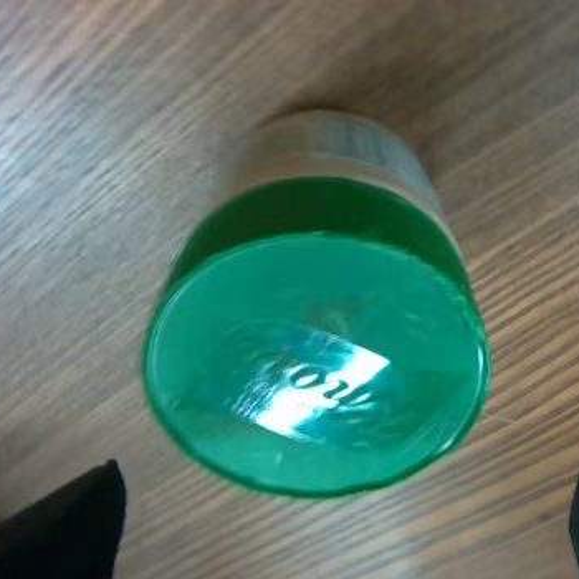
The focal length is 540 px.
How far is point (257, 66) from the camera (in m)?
0.148
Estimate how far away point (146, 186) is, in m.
0.166
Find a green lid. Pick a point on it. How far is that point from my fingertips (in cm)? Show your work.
Where the fingertips would meet: pixel (346, 493), depth ≈ 9.5 cm
Green lid: pixel (316, 356), depth ≈ 9.7 cm
Ahead = object depth - fingertip depth = 9.7 - 9.5 = 0.2 cm
Right of the fingertips ≈ -0.5 cm
Down from the fingertips ≈ -2.4 cm
Straight-line distance = √(ahead² + right² + down²) = √(0.2² + (-0.5)² + (-2.4)²) = 2.5 cm
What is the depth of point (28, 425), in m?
0.220
